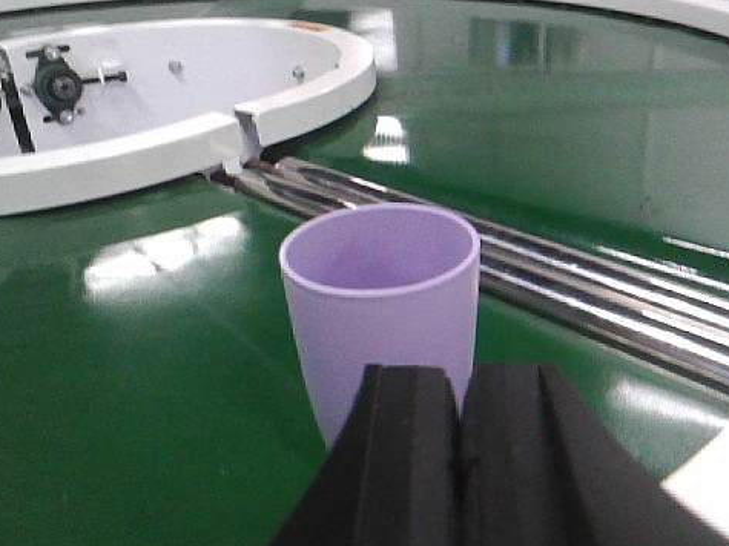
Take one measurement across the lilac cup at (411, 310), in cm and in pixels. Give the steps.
True size ≈ 7.0 cm
Edge pixels: (295, 337), (478, 295)
Apparent size = √((478 − 295)² + (337 − 295)²) = 188 px
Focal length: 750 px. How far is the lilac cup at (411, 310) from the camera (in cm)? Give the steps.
Depth = focal length × true size / apparent size = 750 × 7.0 / 188 = 27.9 cm
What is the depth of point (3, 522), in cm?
30.3
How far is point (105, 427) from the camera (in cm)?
35.3
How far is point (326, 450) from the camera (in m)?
0.33
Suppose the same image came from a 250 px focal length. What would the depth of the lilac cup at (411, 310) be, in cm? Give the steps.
Depth = focal length × true size / apparent size = 250 × 7.0 / 188 = 9.3 cm
